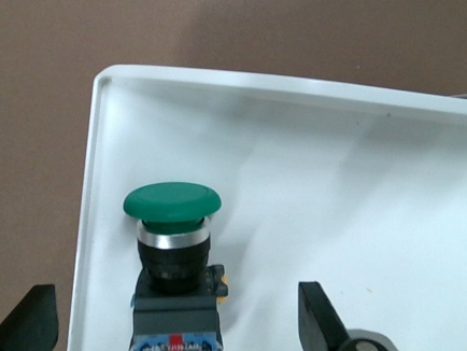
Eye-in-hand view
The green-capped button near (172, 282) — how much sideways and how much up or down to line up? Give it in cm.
Jog 0.2 cm left and 0.5 cm up.
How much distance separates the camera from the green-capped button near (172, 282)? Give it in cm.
16.1 cm, roughly.
